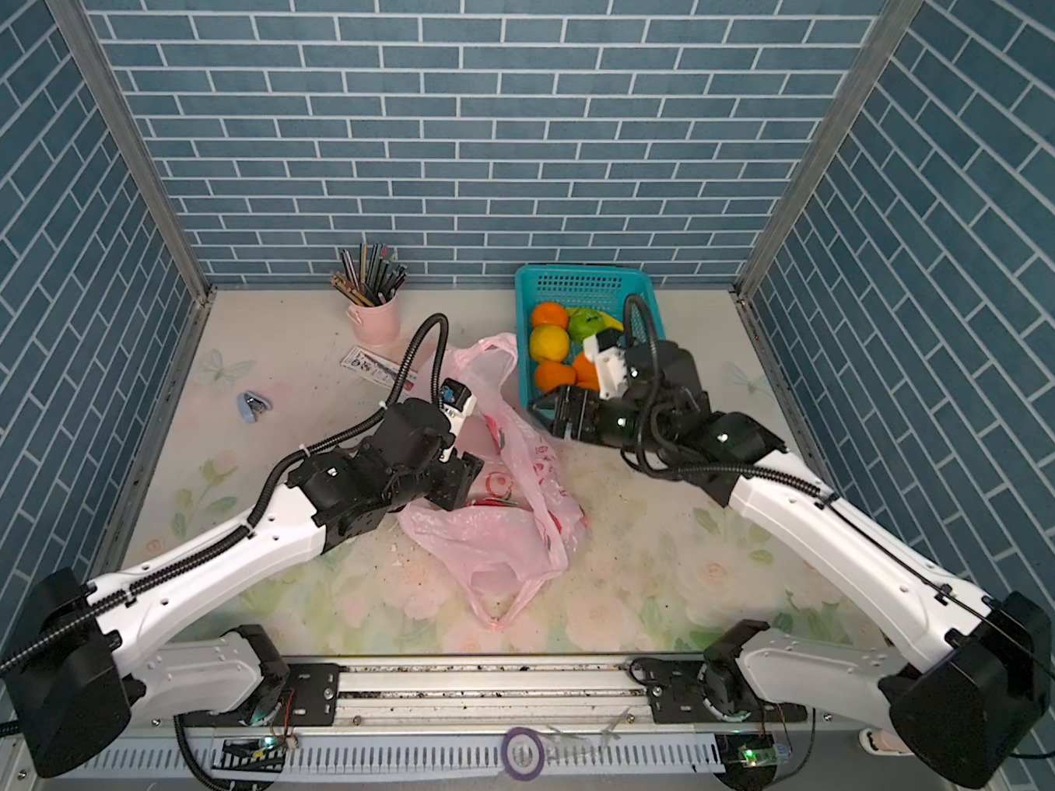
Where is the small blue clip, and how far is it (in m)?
(250, 405), 1.018 m
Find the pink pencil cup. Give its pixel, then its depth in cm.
(367, 321), 106.4 cm
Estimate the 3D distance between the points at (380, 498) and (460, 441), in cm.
43.7
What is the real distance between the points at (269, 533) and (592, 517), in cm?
57.7
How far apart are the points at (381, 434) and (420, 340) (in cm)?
10.3
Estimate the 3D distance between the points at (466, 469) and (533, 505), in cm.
19.4
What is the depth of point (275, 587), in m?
0.84
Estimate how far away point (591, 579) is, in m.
0.85
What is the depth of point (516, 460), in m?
0.84
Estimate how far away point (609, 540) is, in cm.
89.2
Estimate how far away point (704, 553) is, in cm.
89.0
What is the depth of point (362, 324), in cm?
107.2
